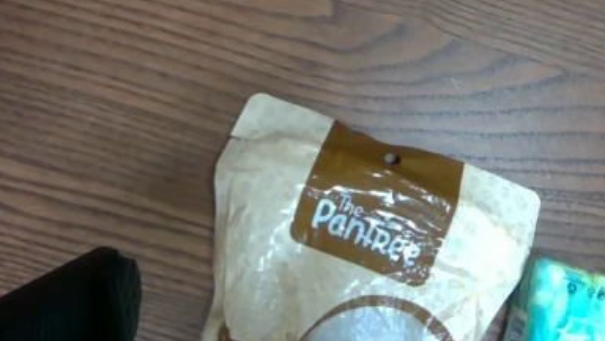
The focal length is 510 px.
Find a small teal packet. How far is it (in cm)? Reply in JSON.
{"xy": [564, 321], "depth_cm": 23.1}
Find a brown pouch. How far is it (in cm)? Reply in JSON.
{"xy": [352, 262], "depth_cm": 22.6}
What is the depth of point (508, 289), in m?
0.24
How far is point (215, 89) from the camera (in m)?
0.26
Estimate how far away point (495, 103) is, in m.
0.27
